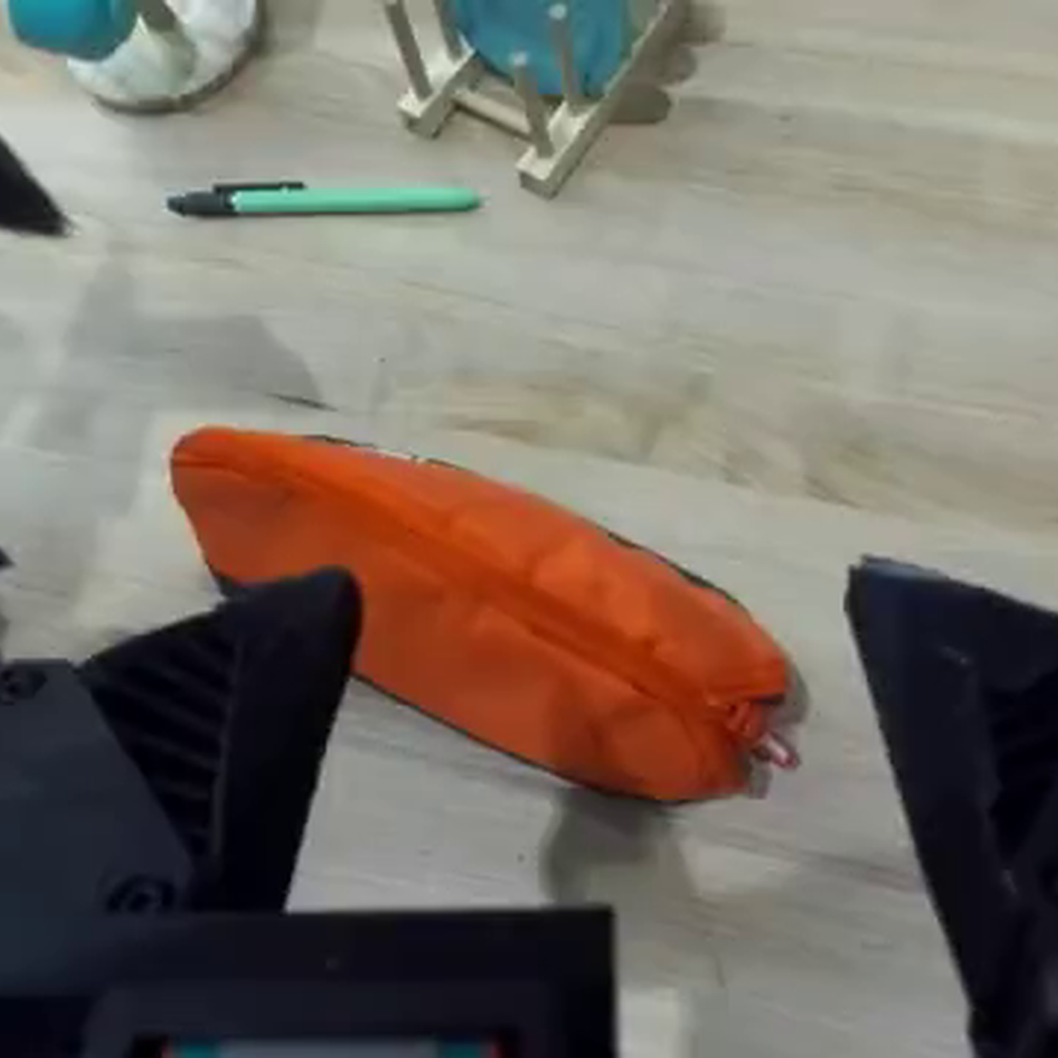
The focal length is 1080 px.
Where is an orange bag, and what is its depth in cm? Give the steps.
Pixel: (548, 636)
Edge pixels: (177, 451), (763, 744)
Size in pixels = sqrt((763 - 177)^2 + (744 - 451)^2) = 655 px
Physical size ≈ 21.6 cm
Distance = focal length * physical size / size in pixels = 1080 * 21.6 / 655 = 35.6 cm
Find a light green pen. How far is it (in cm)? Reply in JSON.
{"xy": [236, 201], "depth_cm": 49.3}
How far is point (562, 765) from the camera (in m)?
0.37
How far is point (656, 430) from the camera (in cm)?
44.1
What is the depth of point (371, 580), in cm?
35.5
